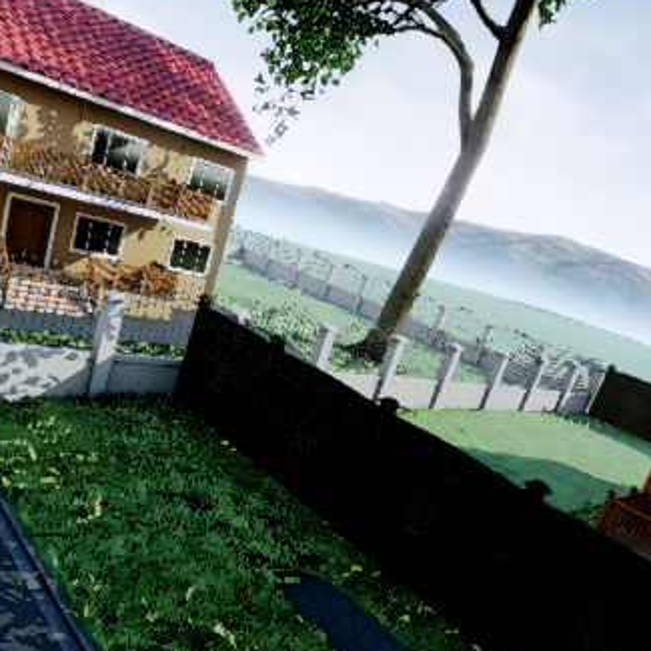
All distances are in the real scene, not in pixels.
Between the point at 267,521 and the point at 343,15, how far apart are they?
20572 millimetres

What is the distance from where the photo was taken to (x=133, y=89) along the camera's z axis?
887 inches

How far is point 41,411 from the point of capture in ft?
39.1

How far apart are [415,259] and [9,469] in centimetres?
2082

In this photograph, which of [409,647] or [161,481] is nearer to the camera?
[409,647]

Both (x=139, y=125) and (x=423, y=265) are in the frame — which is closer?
(x=139, y=125)

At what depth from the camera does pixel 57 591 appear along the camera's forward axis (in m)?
7.32

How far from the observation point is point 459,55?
27.5m

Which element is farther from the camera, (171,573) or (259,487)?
(259,487)

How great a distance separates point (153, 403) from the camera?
47.6ft

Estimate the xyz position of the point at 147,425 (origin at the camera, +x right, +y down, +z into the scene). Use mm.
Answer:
(-3720, 2102, 12791)

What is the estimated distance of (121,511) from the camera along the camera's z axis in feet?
31.3

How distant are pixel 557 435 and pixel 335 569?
56.4 ft

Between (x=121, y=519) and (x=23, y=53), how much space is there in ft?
53.5

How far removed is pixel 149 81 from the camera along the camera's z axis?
2380 cm

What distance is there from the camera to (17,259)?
69.9 feet

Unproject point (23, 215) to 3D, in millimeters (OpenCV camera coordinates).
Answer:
(-10190, -3605, 21081)

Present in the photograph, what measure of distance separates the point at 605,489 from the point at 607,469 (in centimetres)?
273

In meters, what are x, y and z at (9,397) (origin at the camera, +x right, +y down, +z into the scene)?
(-6.37, 1.47, 12.22)

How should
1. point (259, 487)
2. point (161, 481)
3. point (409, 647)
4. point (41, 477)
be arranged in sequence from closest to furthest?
point (409, 647)
point (41, 477)
point (161, 481)
point (259, 487)

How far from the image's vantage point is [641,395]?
29.9 m

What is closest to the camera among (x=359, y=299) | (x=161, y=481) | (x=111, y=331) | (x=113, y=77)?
(x=161, y=481)

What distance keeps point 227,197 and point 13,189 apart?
837cm
